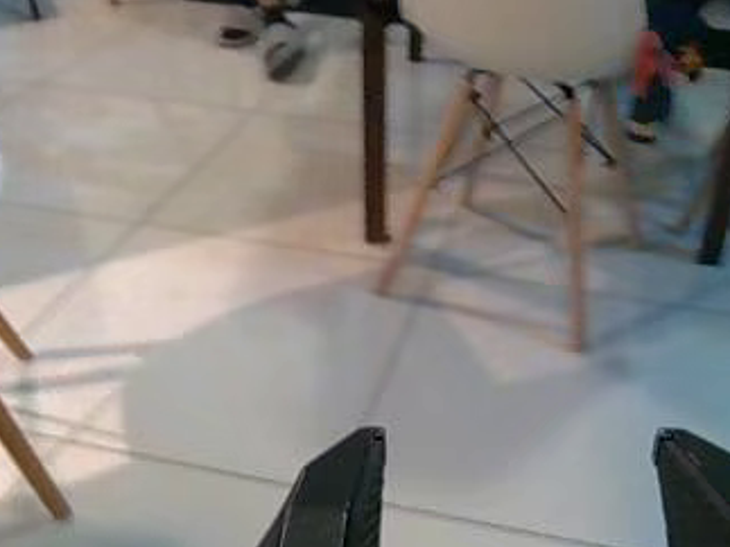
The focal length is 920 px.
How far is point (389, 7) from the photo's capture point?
4.305ft

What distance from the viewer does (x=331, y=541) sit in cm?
8.2

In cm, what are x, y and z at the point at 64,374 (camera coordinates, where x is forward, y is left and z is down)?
(127.7, 40.7, 13.9)

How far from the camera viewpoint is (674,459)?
0.323 feet

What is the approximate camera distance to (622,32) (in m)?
1.131

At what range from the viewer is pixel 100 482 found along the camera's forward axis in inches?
43.68

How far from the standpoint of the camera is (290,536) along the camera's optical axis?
8.3 centimetres

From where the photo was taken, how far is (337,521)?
0.085 meters

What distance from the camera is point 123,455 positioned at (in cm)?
114.9

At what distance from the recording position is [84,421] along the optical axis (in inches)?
47.22
